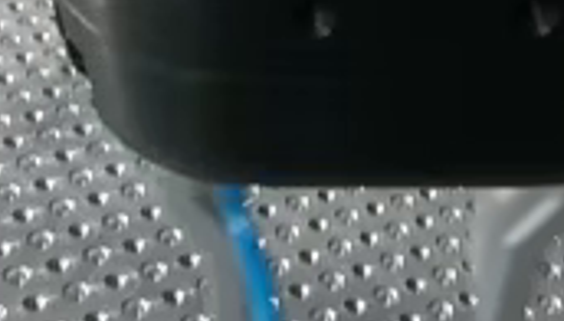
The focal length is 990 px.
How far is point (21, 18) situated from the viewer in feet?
1.51

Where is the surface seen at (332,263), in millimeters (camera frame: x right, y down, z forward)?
(18, 37, 358)

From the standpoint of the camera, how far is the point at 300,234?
36.9 centimetres

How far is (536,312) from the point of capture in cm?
35.5

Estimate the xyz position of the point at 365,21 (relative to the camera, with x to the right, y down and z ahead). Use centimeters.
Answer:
(0.7, -1.1, 8.1)

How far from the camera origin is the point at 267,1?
0.262 feet

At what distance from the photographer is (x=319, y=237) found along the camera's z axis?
36.9 cm

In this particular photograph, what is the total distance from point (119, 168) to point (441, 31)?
0.31 metres

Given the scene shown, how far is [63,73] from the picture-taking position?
1.412 ft

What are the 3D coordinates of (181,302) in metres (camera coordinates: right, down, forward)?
(-0.033, 0.047, 0.328)

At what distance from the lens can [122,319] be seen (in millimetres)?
316

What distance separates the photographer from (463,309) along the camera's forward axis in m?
0.35

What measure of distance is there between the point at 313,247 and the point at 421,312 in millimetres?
47

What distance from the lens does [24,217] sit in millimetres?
353

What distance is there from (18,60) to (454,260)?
0.667 feet
